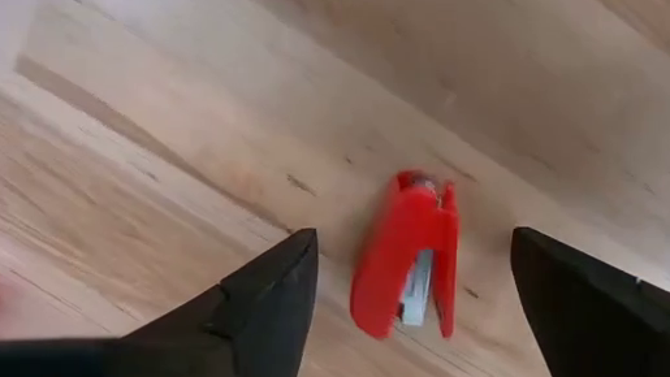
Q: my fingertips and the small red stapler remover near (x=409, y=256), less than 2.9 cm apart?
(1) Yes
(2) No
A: (1)
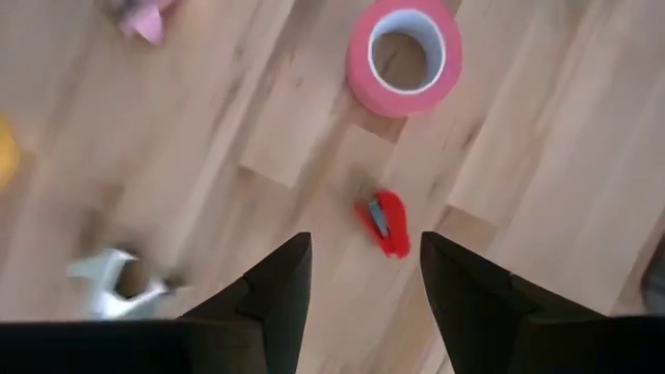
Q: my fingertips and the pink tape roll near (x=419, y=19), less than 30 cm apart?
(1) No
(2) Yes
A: (2)
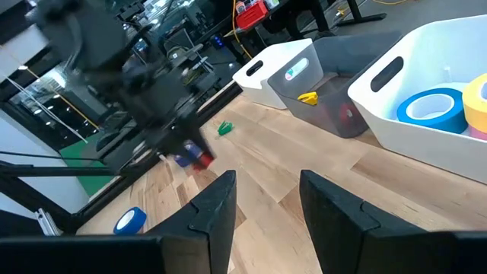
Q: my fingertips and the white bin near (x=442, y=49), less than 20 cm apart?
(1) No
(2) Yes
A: (1)
